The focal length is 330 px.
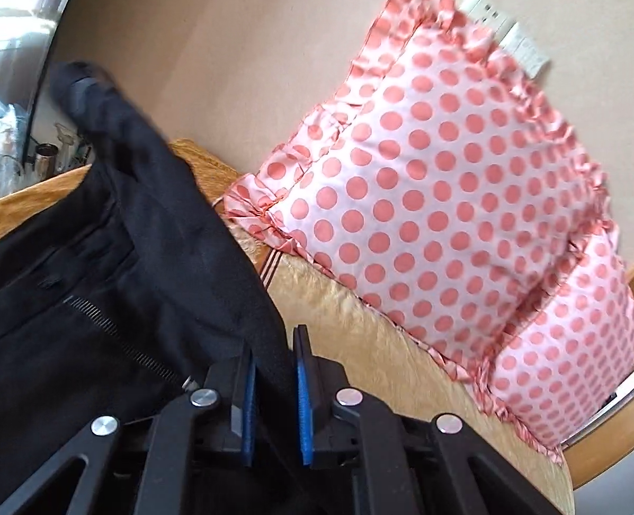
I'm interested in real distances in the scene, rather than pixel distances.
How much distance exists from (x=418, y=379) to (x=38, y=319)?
0.43 m

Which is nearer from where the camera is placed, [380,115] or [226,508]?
[226,508]

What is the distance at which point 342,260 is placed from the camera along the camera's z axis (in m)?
0.43

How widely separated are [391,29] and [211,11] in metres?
0.31

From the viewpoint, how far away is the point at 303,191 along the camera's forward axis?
428 millimetres

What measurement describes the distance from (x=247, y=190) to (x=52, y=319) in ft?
1.13

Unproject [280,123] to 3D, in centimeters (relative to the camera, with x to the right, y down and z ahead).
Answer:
(-5.7, -22.3, 50.9)

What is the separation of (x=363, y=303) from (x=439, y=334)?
12.9cm

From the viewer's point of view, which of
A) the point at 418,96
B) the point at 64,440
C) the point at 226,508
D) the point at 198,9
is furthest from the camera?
the point at 198,9

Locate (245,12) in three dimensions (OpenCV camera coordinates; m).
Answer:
(-0.106, -0.412, 0.423)

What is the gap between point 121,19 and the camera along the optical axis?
0.43 metres

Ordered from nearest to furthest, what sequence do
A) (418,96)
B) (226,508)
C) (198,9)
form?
(226,508) → (418,96) → (198,9)

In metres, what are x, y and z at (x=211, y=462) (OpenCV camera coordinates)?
(-0.023, 0.048, 0.062)

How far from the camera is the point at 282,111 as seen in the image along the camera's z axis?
49.9 cm

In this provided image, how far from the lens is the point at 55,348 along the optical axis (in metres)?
0.15

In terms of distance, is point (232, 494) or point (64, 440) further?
point (232, 494)

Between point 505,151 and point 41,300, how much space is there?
0.54 meters

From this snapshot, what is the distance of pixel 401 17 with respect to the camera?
386 mm

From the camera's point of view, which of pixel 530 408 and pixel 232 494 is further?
pixel 530 408

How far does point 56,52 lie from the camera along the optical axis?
16.49 inches

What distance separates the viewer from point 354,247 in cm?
42.4

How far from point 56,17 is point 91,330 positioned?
1.731 ft

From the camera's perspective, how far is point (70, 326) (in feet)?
0.57
